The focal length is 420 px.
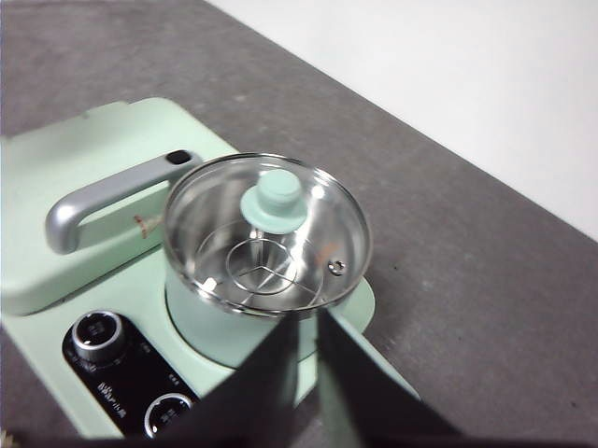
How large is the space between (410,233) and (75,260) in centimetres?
38.9

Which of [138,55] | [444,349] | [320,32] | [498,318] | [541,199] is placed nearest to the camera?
[444,349]

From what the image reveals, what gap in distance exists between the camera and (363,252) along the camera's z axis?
0.319 m

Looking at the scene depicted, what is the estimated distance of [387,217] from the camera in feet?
1.862

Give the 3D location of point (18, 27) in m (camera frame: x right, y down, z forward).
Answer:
(-0.466, -0.316, 0.677)

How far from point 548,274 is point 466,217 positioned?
0.414 feet

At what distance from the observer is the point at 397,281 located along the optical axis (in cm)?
49.5

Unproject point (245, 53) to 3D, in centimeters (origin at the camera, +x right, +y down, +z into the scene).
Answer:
(-11.3, -31.1, 77.7)

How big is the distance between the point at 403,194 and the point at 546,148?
219 millimetres

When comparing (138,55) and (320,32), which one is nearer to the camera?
(138,55)

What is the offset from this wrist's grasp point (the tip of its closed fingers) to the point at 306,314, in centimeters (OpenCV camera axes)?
(-0.1, 3.1, 15.5)

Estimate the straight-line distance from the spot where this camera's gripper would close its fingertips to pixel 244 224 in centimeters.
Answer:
23.8

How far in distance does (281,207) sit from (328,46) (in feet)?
1.885

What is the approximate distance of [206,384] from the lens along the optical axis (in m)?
0.317

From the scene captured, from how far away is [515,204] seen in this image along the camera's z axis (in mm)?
646

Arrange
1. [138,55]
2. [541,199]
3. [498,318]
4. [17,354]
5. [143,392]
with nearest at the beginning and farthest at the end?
1. [143,392]
2. [17,354]
3. [498,318]
4. [541,199]
5. [138,55]

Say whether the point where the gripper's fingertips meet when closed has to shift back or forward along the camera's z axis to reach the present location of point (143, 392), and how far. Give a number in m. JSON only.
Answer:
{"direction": "forward", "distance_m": 0.178}

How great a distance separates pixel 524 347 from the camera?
47.0 cm

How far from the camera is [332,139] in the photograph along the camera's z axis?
0.658m

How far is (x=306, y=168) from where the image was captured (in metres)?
0.365

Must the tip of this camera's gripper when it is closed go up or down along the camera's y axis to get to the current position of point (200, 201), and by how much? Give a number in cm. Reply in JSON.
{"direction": "up", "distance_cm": 4.7}

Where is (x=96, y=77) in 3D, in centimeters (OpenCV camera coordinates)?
(-31.2, -21.6, 63.0)

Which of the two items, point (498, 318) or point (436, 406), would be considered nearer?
point (436, 406)

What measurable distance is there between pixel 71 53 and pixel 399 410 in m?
0.759

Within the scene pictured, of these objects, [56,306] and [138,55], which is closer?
[56,306]

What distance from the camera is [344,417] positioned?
0.081 metres

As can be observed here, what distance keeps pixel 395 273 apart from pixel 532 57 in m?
0.353
